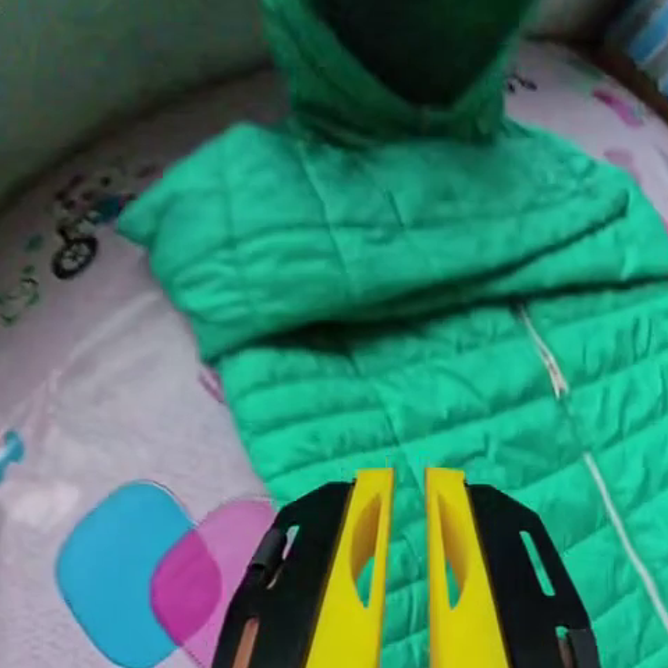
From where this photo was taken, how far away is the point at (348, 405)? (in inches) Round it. 10 in.
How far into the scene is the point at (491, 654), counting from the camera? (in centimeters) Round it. 5 cm.
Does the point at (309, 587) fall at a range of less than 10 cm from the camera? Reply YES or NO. YES.
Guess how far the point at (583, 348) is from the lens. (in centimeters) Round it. 29 cm.
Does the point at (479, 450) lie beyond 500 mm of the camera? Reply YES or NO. NO.
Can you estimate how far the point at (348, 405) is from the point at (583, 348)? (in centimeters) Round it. 20 cm.
